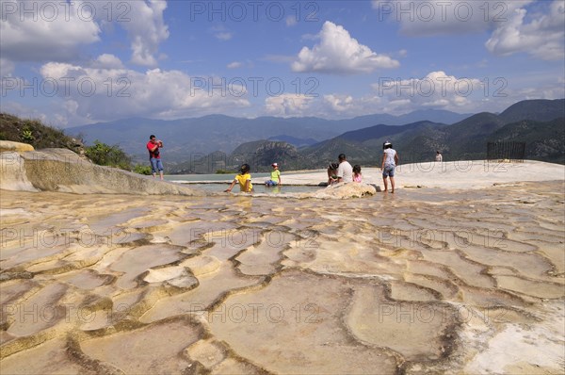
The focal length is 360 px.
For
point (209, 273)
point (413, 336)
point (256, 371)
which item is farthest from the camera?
point (209, 273)

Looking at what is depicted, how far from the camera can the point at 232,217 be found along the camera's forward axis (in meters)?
5.38

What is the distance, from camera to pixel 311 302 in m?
2.44

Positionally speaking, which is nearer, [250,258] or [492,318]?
[492,318]

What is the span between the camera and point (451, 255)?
367 cm

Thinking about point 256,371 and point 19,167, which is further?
point 19,167

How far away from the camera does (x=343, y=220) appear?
520 cm

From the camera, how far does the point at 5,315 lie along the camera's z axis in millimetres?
2156

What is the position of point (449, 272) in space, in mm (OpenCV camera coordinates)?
(1457, 743, 3143)

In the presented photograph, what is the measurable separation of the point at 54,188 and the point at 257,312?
693 cm

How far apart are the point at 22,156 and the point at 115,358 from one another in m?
7.25

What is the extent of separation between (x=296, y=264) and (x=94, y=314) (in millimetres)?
1617

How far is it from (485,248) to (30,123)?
921 inches

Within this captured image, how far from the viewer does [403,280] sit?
2.90 meters

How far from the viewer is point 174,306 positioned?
7.65 ft

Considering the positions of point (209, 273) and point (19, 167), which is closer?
point (209, 273)

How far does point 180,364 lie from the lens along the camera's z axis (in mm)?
1719

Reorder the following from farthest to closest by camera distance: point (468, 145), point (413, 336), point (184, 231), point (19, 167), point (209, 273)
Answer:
1. point (468, 145)
2. point (19, 167)
3. point (184, 231)
4. point (209, 273)
5. point (413, 336)

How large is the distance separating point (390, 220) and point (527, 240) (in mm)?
1819

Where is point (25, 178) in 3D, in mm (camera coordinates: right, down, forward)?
(-5192, -181, 7293)

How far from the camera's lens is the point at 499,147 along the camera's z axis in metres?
27.3

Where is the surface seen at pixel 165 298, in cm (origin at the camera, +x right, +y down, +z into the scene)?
(-80, 75, 245)

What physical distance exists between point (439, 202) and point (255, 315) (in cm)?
710
